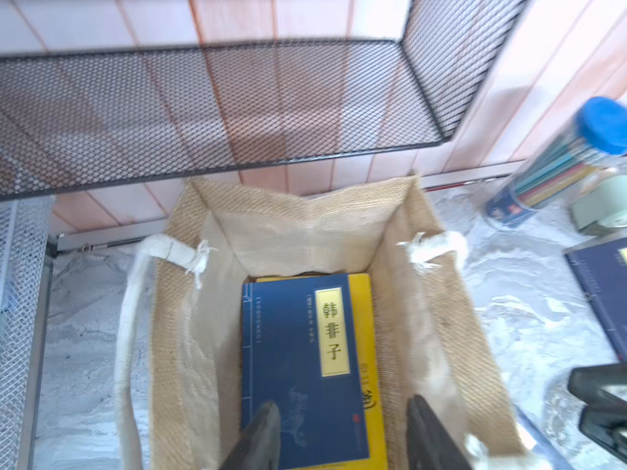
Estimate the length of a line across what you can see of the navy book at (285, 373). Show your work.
True size ≈ 12.7 cm
Endpoints: (242, 379), (357, 365)
Size in the image = √((357 - 242)² + (379 - 365)²) = 116 px
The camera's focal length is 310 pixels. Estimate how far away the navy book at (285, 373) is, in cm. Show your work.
Distance from the camera = focal length · true size / size in the image = 310 · 12.7 / 116 = 33.9 cm
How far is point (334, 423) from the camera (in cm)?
32.1
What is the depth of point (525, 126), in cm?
50.5
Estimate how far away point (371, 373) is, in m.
0.346
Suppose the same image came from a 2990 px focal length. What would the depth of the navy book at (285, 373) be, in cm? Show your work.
Distance from the camera = focal length · true size / size in the image = 2990 · 12.7 / 116 = 327.4 cm
